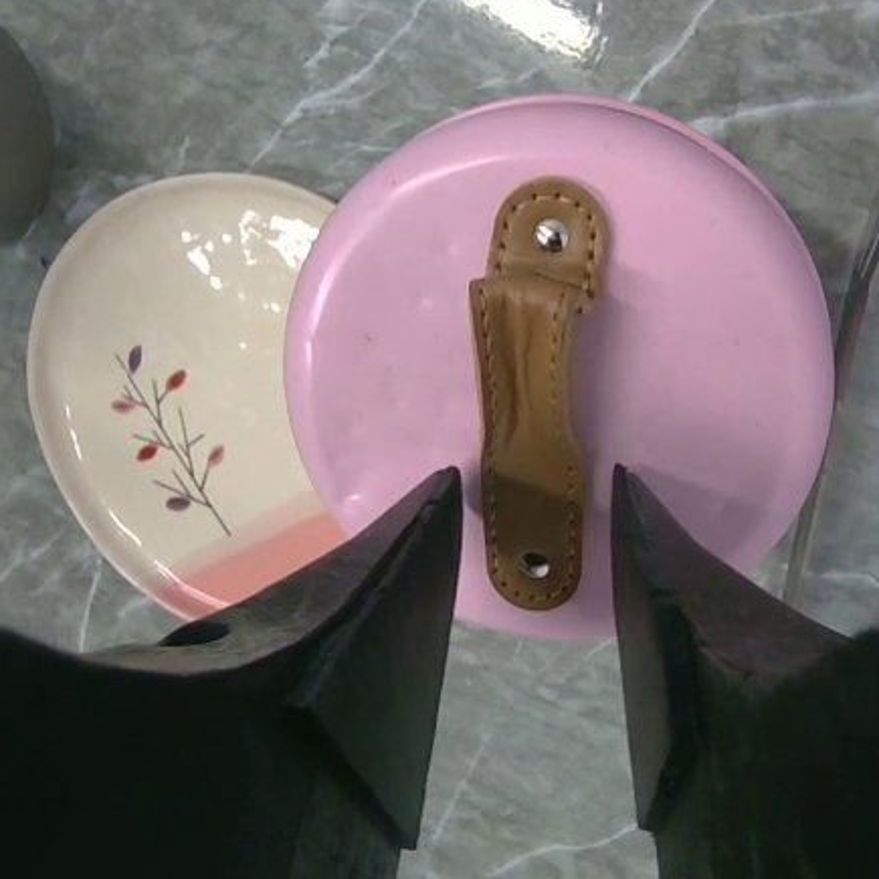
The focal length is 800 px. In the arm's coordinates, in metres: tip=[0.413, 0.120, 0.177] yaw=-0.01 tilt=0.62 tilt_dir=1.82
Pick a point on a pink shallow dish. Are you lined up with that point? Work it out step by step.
Pink shallow dish: at (700, 348)
Going straight down, the gripper lands at: (532, 488)
Offset right in the picture ≈ 0.030 m
Offset up in the picture ≈ 0.028 m
Picture right, in the arm's axes = (cos(yaw), sin(yaw)) = (cos(-0.01), sin(-0.01)) = (1.000, -0.010)
Picture up, in the arm's axes = (-sin(yaw), cos(yaw)) = (0.010, 1.000)
Move = offset right × picture right + offset up × picture up = 0.030 × (1.000, -0.010) + 0.028 × (0.010, 1.000) = (0.030, 0.028) m
Goal = tip + move = (0.413, 0.120) + (0.030, 0.028) = (0.443, 0.148) m
Distance to move = √(0.030² + 0.028²) = 0.041 m
Lined up (within 0.02 m)? 0.041 ≥ 0.02, so no
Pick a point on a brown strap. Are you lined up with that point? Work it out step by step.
Brown strap: at (530, 298)
Going straight down, the gripper lands at: (532, 488)
Offset right in the picture ≈ 0.003 m
Offset up in the picture ≈ 0.038 m
Picture right, in the arm's axes = (cos(yaw), sin(yaw)) = (cos(-0.01), sin(-0.01)) = (1.000, -0.010)
Picture up, in the arm's axes = (-sin(yaw), cos(yaw)) = (0.010, 1.000)
Move = offset right × picture right + offset up × picture up = 0.003 × (1.000, -0.010) + 0.038 × (0.010, 1.000) = (0.003, 0.038) m
Goal = tip + move = (0.413, 0.120) + (0.003, 0.038) = (0.416, 0.158) m
Distance to move = √(0.003² + 0.038²) = 0.038 m
Lined up (within 0.02 m)? 0.038 ≥ 0.02, so no
